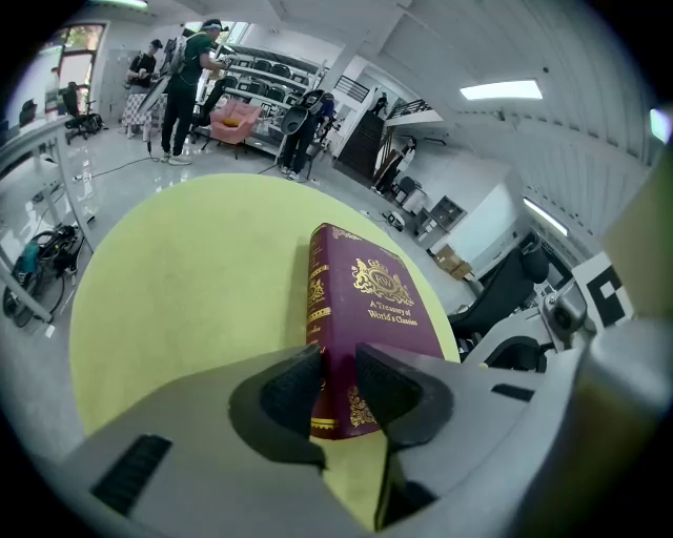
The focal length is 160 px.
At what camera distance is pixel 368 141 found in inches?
181.45

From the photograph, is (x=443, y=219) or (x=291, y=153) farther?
(x=443, y=219)

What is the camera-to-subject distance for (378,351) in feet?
0.281

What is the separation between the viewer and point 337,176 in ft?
10.517

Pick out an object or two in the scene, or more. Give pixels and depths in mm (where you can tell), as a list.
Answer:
- book (368, 305): 149 mm
- round yellow desk (180, 283)

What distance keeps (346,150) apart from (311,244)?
569.0 centimetres

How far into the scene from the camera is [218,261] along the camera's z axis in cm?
14.2

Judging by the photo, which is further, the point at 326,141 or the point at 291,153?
the point at 326,141

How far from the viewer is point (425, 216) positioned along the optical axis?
11.595ft

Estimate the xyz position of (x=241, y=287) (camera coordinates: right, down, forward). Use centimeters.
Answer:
(-9.1, 1.9, 14.0)

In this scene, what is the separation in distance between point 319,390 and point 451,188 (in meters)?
4.712

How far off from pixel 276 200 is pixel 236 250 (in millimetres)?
151

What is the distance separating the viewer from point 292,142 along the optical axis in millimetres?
2104

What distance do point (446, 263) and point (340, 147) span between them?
4484 mm

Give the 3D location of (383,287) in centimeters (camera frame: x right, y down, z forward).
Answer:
(5.6, 2.3, 18.2)

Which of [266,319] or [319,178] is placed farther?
[319,178]

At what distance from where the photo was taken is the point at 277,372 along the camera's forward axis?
0.235 ft

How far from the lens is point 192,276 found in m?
0.117
